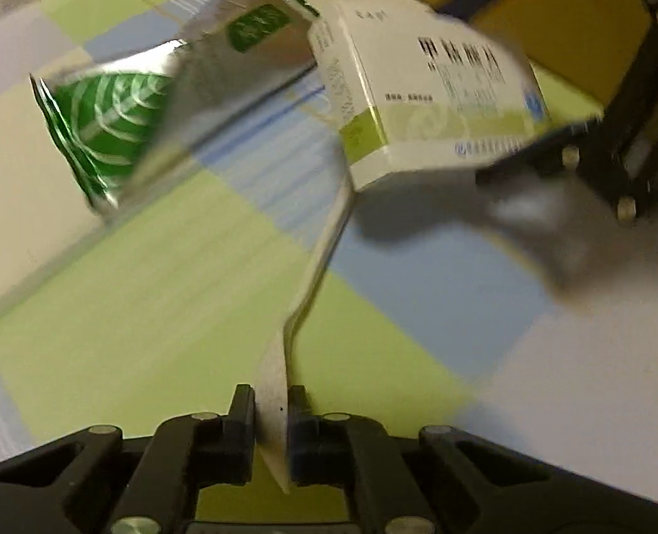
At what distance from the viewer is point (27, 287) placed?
0.187 meters

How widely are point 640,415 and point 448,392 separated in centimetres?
9.8

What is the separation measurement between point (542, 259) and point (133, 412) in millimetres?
195

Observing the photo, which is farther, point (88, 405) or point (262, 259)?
point (262, 259)

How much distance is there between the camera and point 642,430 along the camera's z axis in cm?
16.8

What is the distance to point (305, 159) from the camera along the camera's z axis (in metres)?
0.235

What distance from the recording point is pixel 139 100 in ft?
0.664

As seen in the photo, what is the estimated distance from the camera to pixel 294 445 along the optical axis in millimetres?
97

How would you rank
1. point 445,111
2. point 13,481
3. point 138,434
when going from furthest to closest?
point 445,111 > point 138,434 > point 13,481

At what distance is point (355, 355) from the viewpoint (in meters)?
0.183

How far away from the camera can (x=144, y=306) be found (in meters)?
0.189

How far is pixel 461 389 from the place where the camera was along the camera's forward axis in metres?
0.177

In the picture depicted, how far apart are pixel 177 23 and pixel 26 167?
0.158 meters

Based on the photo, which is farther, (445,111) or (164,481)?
(445,111)

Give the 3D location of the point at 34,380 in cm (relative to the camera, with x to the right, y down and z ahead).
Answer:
(-12.4, 4.8, 16.6)

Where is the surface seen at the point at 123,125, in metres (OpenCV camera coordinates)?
(-0.097, -0.069, 0.202)

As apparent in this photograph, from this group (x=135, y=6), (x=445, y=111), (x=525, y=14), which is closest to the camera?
(x=445, y=111)

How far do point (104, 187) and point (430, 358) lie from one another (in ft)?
0.543

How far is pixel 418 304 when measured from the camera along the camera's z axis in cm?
19.6

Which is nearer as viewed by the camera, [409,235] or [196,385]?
[196,385]

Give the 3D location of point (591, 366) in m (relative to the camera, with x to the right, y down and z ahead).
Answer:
(0.119, 0.043, 0.184)

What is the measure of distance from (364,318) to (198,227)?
87 millimetres

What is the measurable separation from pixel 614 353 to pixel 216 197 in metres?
0.204
